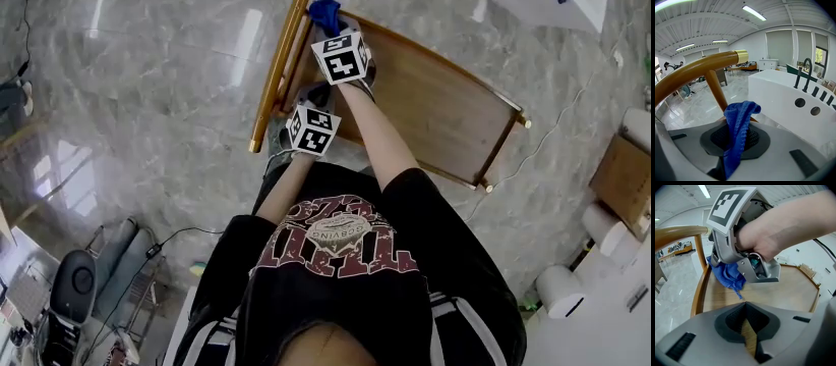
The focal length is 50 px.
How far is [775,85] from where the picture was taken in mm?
565

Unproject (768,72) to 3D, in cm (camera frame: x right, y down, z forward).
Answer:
(44.5, -33.8, 99.1)

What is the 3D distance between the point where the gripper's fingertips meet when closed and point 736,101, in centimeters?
111.5

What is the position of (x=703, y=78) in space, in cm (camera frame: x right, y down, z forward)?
(-289.3, -87.9, 300.3)

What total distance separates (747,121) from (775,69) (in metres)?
3.35

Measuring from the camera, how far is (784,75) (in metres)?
0.88

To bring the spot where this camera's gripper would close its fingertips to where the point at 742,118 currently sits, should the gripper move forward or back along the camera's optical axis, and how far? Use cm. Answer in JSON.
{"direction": "back", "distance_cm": 3.0}

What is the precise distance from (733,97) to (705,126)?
4.282 ft

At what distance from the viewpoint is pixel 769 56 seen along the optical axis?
3.00 meters

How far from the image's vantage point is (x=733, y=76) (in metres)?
2.87

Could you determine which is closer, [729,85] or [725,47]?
[729,85]

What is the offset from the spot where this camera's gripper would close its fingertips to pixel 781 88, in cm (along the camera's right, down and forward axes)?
(40.4, -8.2, 42.5)

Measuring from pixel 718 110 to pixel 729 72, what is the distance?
3525 mm

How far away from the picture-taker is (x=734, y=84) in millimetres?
1998

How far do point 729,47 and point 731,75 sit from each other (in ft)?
11.74

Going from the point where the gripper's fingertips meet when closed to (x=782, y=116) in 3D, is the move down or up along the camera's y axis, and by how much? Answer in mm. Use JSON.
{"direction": "down", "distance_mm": 262}

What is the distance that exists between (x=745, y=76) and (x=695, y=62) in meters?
2.87

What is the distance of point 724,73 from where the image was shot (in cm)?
170.9

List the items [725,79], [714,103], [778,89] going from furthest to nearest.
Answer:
1. [725,79]
2. [714,103]
3. [778,89]

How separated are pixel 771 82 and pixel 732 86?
1462 millimetres

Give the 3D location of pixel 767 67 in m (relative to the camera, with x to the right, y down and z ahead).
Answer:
(1.294, -1.325, 2.956)

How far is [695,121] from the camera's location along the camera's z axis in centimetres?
67.3

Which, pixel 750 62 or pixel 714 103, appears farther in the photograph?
pixel 750 62

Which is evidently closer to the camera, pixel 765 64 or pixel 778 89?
pixel 778 89

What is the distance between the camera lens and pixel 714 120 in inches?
30.38

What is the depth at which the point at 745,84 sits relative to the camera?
195.8cm

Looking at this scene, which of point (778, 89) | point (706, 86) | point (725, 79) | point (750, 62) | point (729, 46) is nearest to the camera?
point (778, 89)
